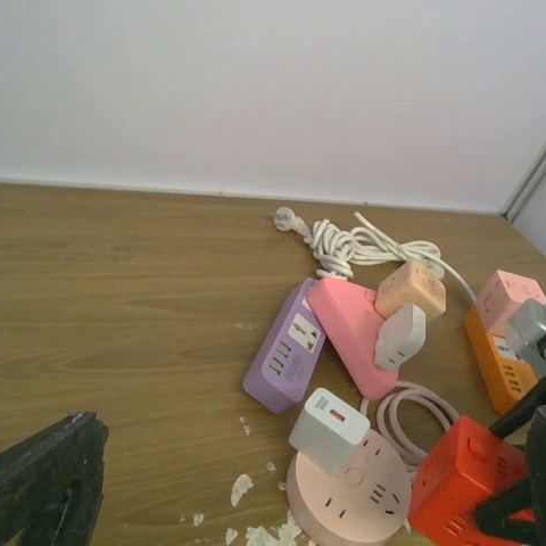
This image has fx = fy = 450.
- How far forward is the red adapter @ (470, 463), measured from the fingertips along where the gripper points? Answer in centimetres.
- ~12.4 cm.
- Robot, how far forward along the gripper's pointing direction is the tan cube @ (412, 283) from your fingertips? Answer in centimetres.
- ~35.0 cm.
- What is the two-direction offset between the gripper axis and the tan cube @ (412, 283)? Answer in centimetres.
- Right by 10.5 cm, then down by 13.6 cm.
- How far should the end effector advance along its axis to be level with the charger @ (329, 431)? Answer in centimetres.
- ~17.8 cm.
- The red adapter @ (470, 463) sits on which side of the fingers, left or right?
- Right.
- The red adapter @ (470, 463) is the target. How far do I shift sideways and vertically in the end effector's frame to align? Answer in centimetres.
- Right by 9.6 cm, then down by 14.7 cm.
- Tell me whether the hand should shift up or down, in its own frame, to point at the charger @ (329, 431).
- Down.
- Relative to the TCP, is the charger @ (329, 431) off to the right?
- Yes.
